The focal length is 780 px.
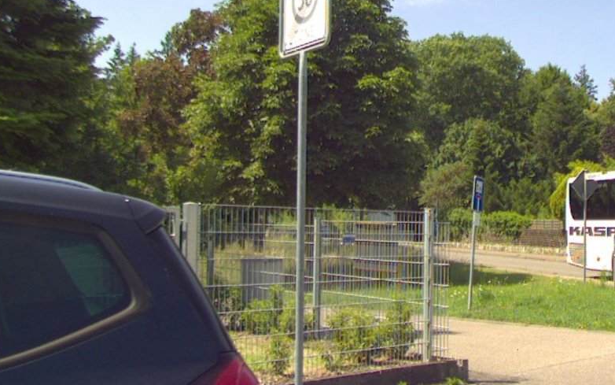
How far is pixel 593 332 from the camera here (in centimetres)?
1137

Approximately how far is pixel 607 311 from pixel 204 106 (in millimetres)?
12506

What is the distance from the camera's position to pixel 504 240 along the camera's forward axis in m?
47.7

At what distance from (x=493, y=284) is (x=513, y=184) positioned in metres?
36.3

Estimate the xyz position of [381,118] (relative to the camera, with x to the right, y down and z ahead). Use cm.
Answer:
(196, -183, 2004)

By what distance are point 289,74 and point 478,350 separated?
11293 millimetres

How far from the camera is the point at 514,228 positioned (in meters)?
45.9

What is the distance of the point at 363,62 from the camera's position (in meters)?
20.4

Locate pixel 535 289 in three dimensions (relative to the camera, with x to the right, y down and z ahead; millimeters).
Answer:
(5151, 2095, 17187)

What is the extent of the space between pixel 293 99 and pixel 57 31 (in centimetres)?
877

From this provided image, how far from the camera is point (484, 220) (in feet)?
167

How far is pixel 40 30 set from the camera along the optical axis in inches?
477

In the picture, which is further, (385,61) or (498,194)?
(498,194)

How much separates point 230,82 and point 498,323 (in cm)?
1057

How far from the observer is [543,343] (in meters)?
10.1

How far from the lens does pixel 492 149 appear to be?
64.2m

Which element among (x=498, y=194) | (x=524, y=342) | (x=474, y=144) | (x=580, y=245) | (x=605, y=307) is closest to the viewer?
(x=524, y=342)

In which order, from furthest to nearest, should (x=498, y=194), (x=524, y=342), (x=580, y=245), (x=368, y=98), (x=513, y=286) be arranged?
(x=498, y=194)
(x=580, y=245)
(x=368, y=98)
(x=513, y=286)
(x=524, y=342)

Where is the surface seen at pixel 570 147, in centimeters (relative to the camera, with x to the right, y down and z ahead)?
(2556, -419, 7390)

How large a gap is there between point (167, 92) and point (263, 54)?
34.3 ft

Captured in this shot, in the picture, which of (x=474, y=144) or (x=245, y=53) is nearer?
(x=245, y=53)

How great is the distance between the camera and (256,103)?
71.8 ft

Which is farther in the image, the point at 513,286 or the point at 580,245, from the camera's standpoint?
the point at 580,245
